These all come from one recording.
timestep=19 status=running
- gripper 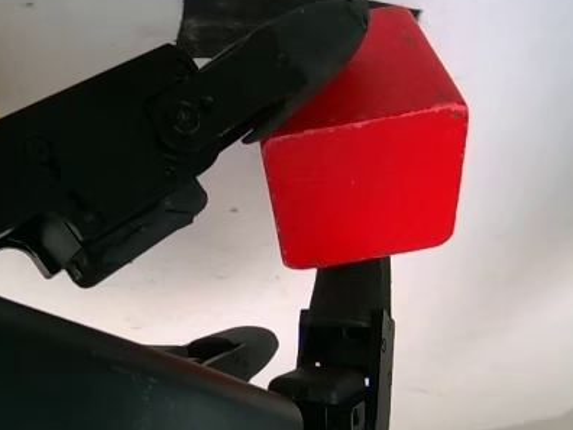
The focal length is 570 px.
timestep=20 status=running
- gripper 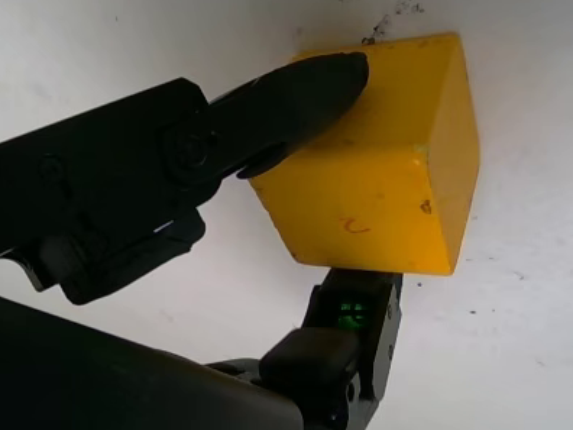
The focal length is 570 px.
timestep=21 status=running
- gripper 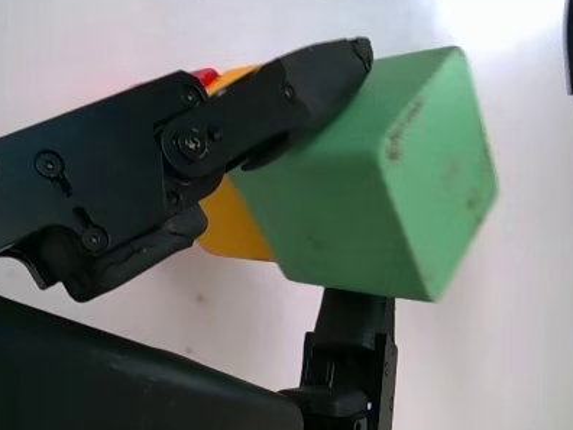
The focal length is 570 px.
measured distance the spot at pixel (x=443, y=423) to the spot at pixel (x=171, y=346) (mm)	302
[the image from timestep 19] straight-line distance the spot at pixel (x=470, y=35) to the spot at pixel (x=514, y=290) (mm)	260
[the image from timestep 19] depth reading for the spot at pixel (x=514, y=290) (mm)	428
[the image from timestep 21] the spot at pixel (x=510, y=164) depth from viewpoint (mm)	543
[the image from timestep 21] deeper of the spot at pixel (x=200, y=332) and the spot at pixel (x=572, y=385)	spot at pixel (x=572, y=385)
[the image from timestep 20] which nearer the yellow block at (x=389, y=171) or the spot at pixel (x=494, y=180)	yellow block at (x=389, y=171)
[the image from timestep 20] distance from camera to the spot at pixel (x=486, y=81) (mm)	161
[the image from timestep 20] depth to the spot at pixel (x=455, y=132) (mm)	150
